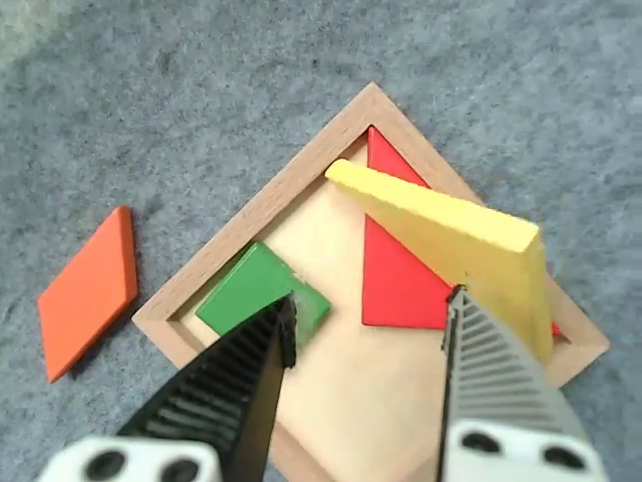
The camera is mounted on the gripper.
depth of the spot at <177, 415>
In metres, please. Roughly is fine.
0.08 m
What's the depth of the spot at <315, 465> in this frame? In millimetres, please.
177 mm
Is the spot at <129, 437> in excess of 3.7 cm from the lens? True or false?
true
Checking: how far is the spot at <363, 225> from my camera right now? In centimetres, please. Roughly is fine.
16 cm
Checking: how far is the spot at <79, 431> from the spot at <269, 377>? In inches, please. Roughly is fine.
5 in
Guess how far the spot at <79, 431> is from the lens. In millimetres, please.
186 mm
